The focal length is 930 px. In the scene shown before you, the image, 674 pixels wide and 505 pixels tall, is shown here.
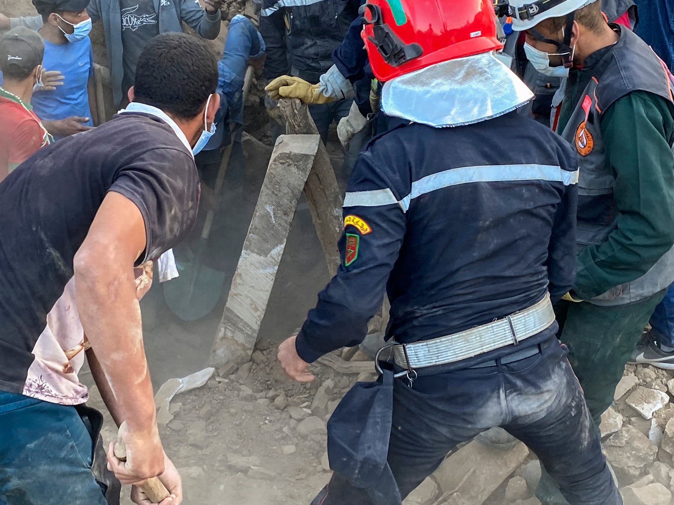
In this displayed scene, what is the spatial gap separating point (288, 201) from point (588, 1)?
203 centimetres

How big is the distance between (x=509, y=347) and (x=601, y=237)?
0.73m

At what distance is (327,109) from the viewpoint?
18.5 ft

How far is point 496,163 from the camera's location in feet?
9.13

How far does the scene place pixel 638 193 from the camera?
320 centimetres

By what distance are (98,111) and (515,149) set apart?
163 inches

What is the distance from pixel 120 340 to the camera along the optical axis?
2361 millimetres

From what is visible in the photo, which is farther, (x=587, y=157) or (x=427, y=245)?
(x=587, y=157)

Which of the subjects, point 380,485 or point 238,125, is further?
point 238,125

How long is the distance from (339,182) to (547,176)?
2.71 meters

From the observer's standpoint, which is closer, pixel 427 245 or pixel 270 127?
pixel 427 245

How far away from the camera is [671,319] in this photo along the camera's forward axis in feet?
15.5

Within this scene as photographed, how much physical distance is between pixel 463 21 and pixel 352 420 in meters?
1.27

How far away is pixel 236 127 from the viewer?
20.4 ft

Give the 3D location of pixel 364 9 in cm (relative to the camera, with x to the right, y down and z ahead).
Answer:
(9, -79, 298)

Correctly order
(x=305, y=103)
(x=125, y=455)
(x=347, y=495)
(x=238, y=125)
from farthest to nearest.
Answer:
(x=238, y=125), (x=305, y=103), (x=347, y=495), (x=125, y=455)

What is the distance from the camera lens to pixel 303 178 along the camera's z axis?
15.5 ft

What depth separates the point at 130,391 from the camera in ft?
7.89

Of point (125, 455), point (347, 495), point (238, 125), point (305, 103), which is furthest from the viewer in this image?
point (238, 125)

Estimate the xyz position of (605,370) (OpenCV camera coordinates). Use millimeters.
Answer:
(1030, 453, 3674)

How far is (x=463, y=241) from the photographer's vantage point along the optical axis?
9.23 ft

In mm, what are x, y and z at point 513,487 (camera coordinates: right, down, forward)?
(765, 1022, 4166)

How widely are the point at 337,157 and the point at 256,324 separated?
1279 mm
